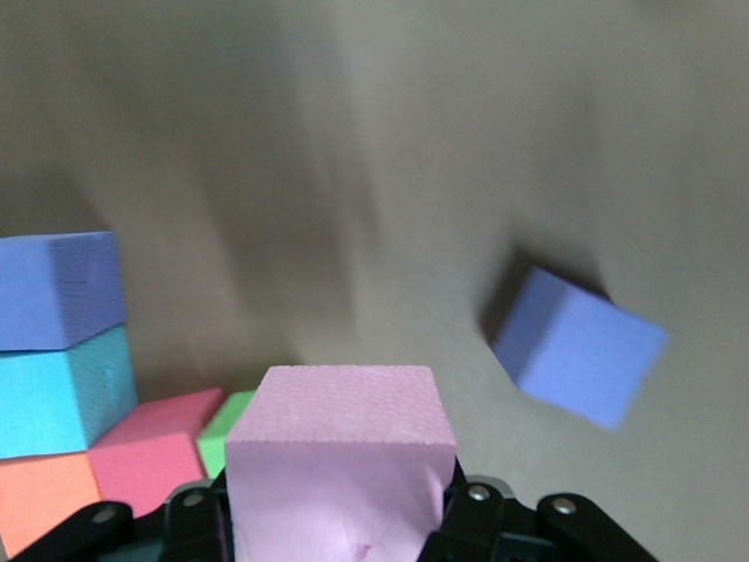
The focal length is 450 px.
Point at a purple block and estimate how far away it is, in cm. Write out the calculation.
Position in the image: (576, 351)
Opposite edges: (508, 317), (640, 384)
Size in pixels = √((640 - 508)² + (384 - 317)²) = 148 px
True size ≈ 8.1 cm
Distance = focal length · true size / size in pixels = 450 · 8.1 / 148 = 24.6 cm
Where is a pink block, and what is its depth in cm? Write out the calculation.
Position in the image: (342, 451)
Opposite edges: (227, 464), (453, 464)
Size in pixels = 453 - 227 = 226 px
True size ≈ 5.8 cm
Distance = focal length · true size / size in pixels = 450 · 5.8 / 226 = 11.5 cm
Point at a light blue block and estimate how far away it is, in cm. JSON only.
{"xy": [66, 397], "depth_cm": 24.4}
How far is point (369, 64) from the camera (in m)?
0.268
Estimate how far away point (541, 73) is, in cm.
26.7
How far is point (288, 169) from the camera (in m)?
0.279
